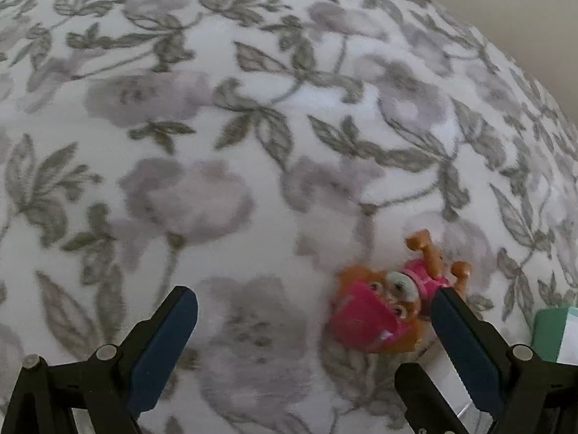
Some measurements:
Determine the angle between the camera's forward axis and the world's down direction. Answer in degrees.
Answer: 18°
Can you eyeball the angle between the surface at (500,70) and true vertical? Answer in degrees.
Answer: 90°
